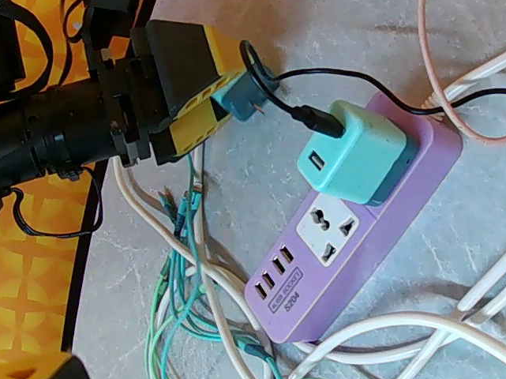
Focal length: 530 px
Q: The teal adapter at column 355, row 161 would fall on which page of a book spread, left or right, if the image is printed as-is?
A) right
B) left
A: A
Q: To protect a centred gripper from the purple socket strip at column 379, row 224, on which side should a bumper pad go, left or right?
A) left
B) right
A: B
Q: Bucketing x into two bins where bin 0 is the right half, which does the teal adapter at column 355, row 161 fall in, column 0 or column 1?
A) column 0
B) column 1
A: A
